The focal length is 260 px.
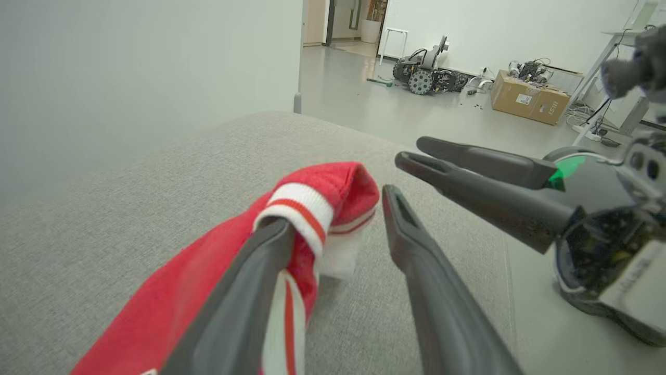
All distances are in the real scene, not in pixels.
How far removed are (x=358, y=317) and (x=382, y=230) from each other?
104mm

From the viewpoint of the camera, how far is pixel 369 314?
0.653ft

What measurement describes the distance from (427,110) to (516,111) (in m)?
1.027

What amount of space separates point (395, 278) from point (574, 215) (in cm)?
16.0

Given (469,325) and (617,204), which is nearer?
(469,325)

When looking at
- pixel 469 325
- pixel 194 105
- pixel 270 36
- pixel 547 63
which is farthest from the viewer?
pixel 547 63

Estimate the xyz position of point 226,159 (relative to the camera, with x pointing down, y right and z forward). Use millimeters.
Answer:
(-27, -149, 356)

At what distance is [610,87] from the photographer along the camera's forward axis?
0.351 feet

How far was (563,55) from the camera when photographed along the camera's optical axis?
271.2 cm

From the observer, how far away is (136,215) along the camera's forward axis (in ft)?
0.785

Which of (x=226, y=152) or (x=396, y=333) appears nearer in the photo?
(x=396, y=333)

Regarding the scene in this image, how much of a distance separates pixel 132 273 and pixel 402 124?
219.1cm

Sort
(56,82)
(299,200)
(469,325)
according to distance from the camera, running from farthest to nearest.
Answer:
(56,82)
(299,200)
(469,325)

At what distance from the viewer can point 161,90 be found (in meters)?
0.596

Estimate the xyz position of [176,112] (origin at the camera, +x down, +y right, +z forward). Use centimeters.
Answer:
(-17.0, -40.2, 64.9)

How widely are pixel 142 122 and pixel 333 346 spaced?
654 mm

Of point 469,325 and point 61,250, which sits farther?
point 61,250

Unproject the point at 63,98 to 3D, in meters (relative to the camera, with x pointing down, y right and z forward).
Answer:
(-0.147, -0.494, 0.443)

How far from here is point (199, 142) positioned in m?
0.397

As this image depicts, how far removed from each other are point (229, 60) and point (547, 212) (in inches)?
32.27

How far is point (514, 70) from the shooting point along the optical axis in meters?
3.025

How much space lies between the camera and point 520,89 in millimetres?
2757

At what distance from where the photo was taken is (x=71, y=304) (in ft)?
0.530
